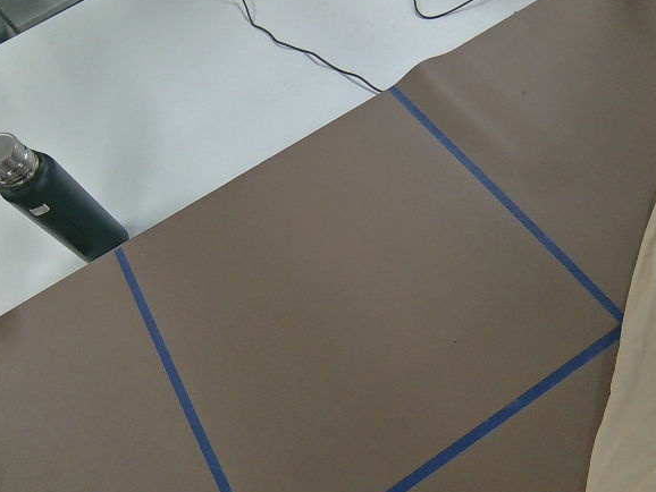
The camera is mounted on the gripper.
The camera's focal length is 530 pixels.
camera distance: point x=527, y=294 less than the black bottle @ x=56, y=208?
Yes.
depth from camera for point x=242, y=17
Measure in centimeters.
97.2 centimeters.
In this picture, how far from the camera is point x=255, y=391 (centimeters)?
52.9 centimeters.
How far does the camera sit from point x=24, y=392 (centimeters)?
57.1 centimeters.
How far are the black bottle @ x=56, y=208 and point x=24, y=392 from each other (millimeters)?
210 millimeters.
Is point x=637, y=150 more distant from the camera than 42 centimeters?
Yes.
